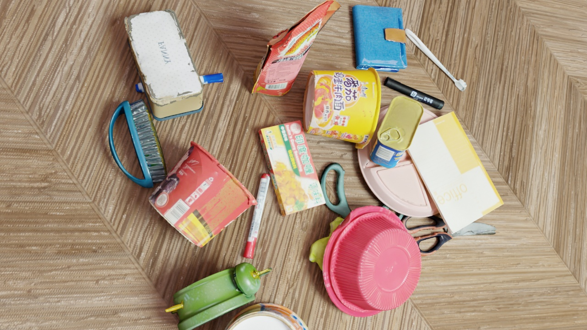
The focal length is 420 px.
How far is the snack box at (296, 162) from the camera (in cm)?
73.8
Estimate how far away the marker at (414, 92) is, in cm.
84.9
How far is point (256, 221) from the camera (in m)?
0.702
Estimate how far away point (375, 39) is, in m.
0.821
